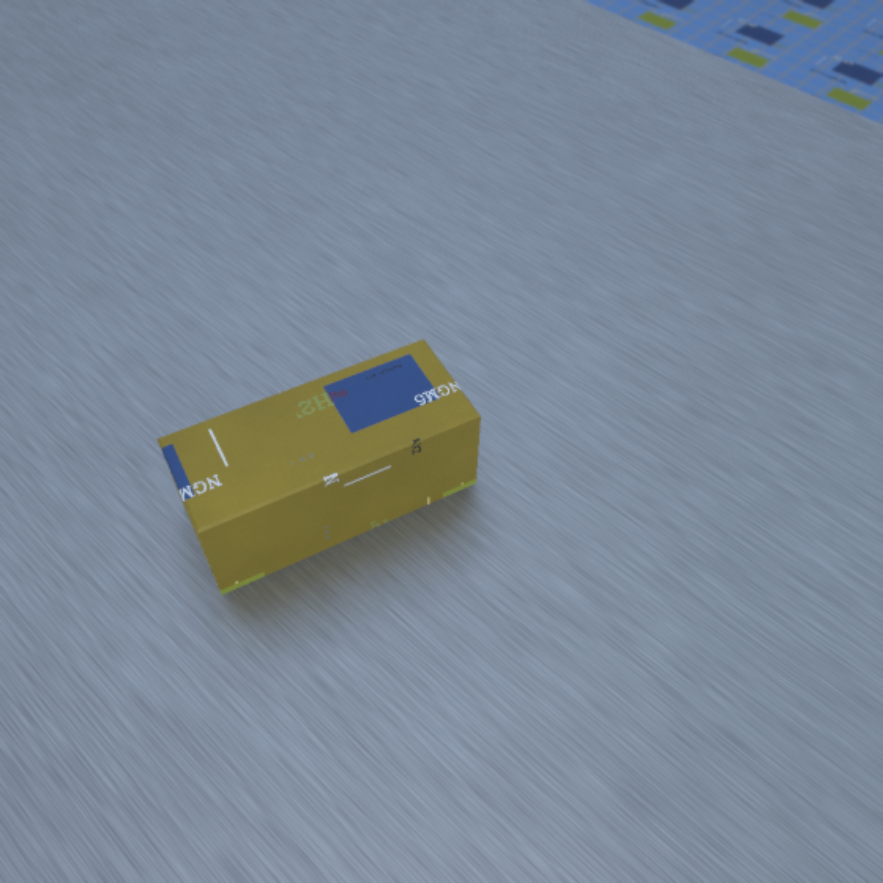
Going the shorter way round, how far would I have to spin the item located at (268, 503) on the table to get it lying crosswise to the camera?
Approximately 28°
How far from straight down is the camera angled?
Approximately 38°
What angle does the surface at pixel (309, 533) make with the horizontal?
Approximately 90°
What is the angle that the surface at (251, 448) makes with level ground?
Approximately 0°
